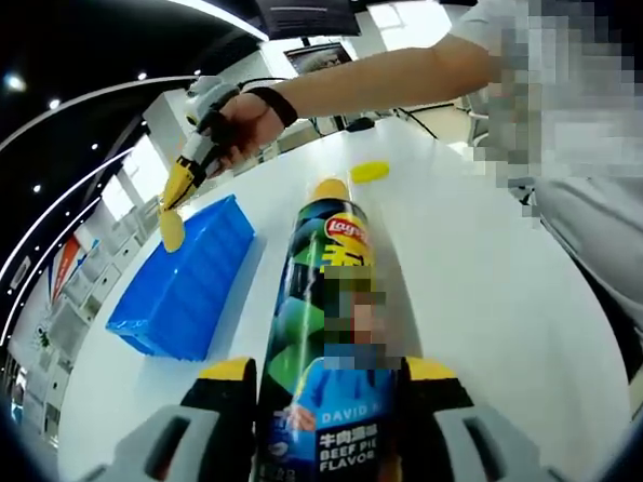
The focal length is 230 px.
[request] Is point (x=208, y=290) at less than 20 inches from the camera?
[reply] Yes.
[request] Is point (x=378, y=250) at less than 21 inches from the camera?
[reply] Yes.
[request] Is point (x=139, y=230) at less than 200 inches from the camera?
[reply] Yes.
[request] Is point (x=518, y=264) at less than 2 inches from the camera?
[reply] No.
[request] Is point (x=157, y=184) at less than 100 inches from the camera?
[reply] No.
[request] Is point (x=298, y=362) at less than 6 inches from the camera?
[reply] Yes.
